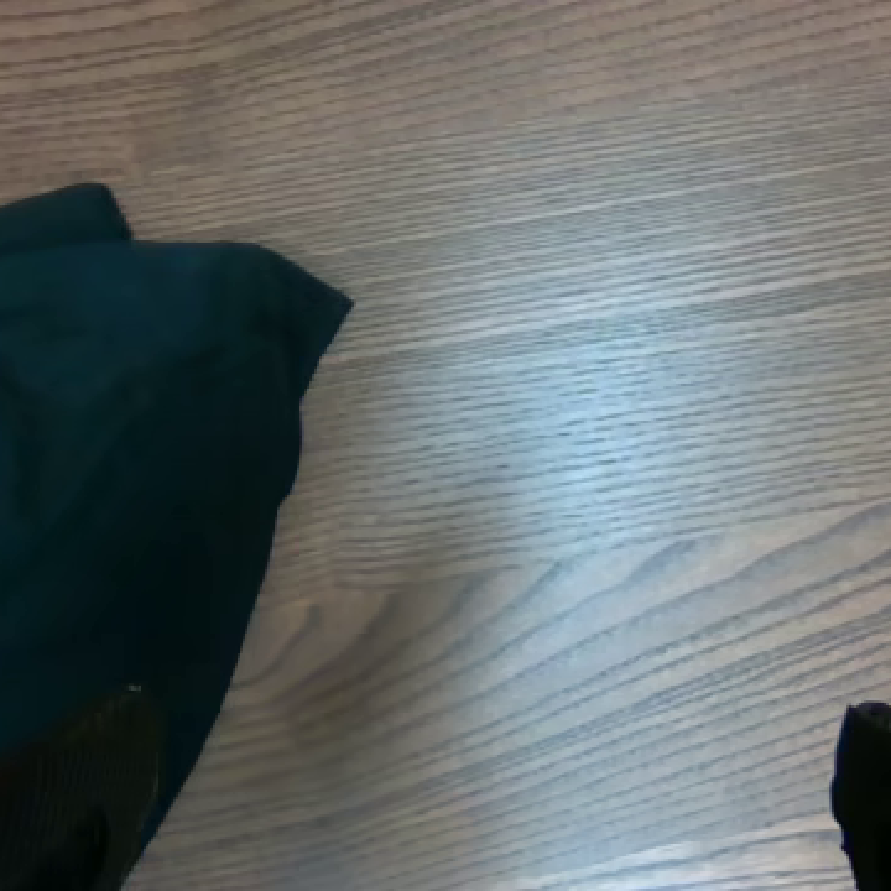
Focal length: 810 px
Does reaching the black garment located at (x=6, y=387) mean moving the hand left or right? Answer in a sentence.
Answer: Relative to the gripper, the black garment located at (x=6, y=387) is on the left.
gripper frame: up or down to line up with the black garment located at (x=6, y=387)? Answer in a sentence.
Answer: In the gripper's own frame, the vertical direction toward the black garment located at (x=6, y=387) is down.
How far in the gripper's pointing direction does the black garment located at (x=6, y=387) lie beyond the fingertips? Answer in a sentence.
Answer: Along the gripper's pointing direction, the black garment located at (x=6, y=387) lies ahead of the fingertips by 19 centimetres.
